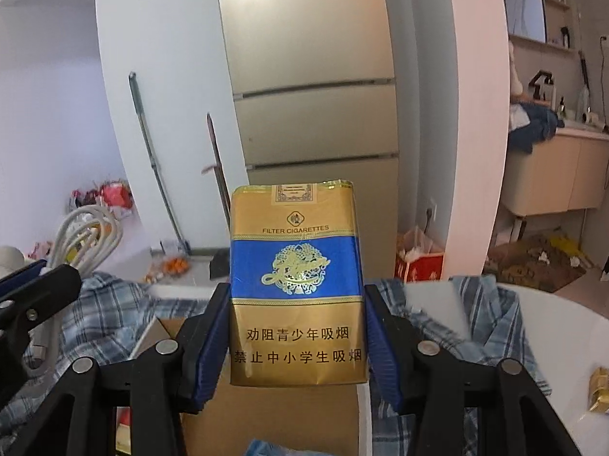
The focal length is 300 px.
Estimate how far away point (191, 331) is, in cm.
8.4
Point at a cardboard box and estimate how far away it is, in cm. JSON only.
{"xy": [298, 418], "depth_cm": 23.2}
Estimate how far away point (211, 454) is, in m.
0.20
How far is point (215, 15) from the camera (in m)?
1.17
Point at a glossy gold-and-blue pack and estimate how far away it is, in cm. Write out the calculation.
Pixel: (296, 267)
Opposite edges: (231, 287), (361, 281)
Apparent span = sqrt((361 - 231)**2 + (287 - 281)**2) = 130 px
Actual span ~ 5.0 cm
Distance = focal length * actual span / apparent span = 300 * 5.0 / 130 = 11.5 cm
